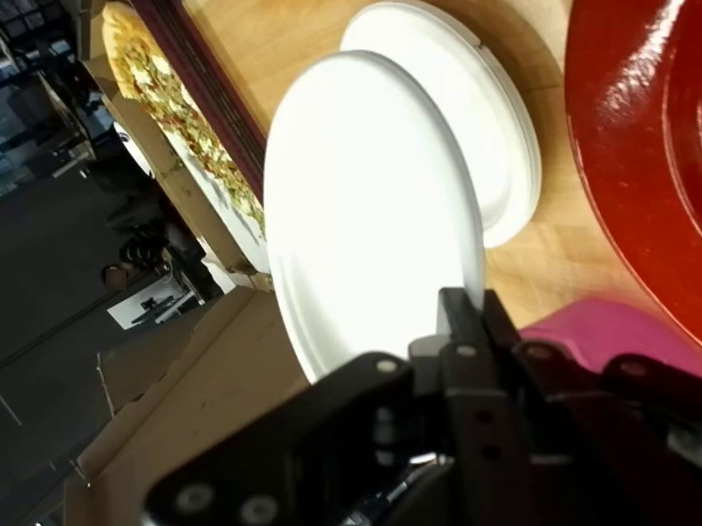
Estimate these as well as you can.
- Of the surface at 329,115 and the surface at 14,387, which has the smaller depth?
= surface at 329,115
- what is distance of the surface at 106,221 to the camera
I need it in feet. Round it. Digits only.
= 15
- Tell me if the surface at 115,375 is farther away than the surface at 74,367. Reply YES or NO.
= NO
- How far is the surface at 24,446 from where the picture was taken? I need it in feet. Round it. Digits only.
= 15
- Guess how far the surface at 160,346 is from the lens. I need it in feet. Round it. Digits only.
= 4
